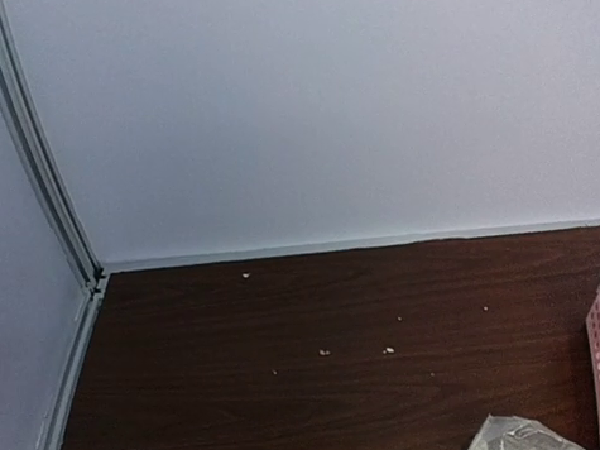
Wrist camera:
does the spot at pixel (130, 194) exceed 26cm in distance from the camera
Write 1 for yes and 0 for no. 1
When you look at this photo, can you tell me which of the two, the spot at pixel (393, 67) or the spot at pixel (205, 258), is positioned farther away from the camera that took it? The spot at pixel (205, 258).
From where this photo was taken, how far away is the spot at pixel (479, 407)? Somewhere near 37.5cm.
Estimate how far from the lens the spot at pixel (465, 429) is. The spot at pixel (465, 429) sits about 35.7cm away.
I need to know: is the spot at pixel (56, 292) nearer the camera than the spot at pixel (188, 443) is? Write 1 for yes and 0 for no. 0
